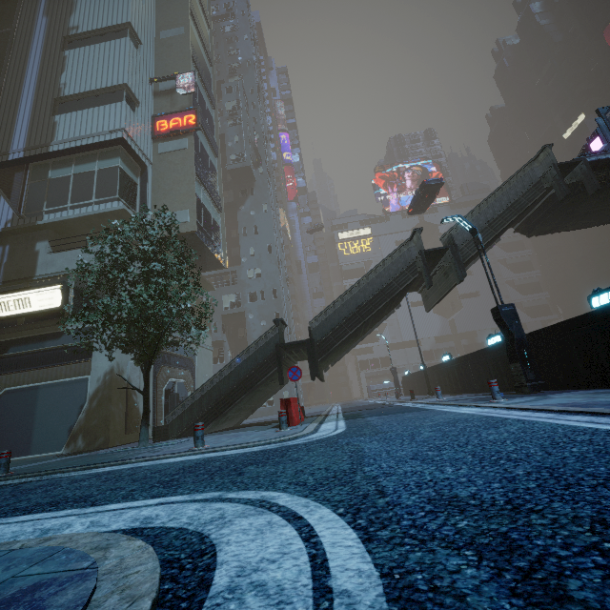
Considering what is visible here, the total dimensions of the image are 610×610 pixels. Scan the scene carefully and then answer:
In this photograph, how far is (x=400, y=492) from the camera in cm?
222

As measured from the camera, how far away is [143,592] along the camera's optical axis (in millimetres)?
1325

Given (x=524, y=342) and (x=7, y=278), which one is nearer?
(x=524, y=342)

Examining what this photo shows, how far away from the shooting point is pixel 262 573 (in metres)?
1.39

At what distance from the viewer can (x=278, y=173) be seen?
247ft

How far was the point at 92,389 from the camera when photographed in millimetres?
14102

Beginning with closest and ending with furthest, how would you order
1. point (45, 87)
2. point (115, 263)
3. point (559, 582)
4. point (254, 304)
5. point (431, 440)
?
point (559, 582), point (431, 440), point (115, 263), point (45, 87), point (254, 304)

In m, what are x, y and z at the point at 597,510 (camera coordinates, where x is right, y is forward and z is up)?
(1.47, 1.53, -1.03)

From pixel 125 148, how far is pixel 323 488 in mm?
23177

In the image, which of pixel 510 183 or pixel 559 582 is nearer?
pixel 559 582

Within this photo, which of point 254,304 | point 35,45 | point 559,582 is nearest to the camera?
point 559,582

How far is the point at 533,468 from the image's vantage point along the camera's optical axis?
233cm

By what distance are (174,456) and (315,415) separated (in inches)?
400

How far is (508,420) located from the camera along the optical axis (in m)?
4.88

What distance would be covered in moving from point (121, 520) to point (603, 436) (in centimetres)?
453

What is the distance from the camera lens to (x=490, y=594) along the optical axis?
3.44 ft

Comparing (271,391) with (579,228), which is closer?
(271,391)

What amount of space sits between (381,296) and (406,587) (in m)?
12.6

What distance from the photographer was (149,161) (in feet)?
68.8

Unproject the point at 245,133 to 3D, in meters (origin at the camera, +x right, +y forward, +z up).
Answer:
(-7.83, 40.09, 22.49)

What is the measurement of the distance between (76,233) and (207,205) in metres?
9.00

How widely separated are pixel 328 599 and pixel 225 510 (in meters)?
1.52

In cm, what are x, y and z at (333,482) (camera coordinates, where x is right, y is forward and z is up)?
(25, 273, -159)
